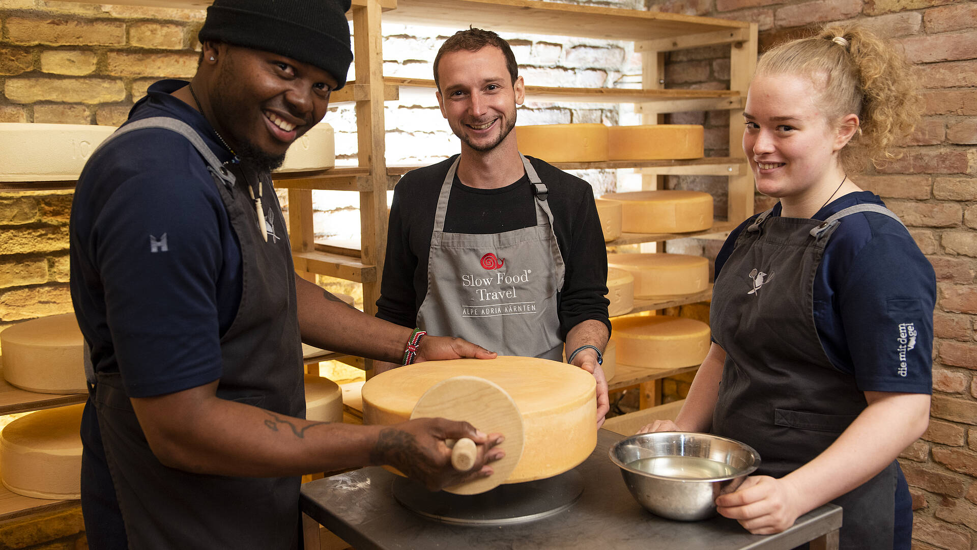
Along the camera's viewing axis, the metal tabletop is 1.77 m out.
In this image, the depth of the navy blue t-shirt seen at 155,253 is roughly 1.58 m.
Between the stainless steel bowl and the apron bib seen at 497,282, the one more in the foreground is the stainless steel bowl.
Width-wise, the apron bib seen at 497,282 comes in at 0.35 m.
